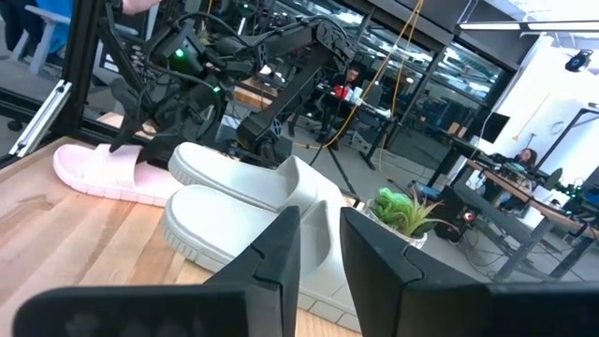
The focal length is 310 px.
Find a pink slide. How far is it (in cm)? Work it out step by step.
Location: (103, 173)
Edge pixels: (113, 199), (121, 146)
Size in pixels = √((121 − 113)² + (199 − 146)²) = 54 px
Physical size ≈ 9.1 cm
Depth = focal length × physical size ÷ size in pixels = 310 × 9.1 ÷ 54 = 52.2 cm
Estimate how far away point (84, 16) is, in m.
0.511
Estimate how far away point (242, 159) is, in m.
0.663
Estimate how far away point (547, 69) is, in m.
4.469
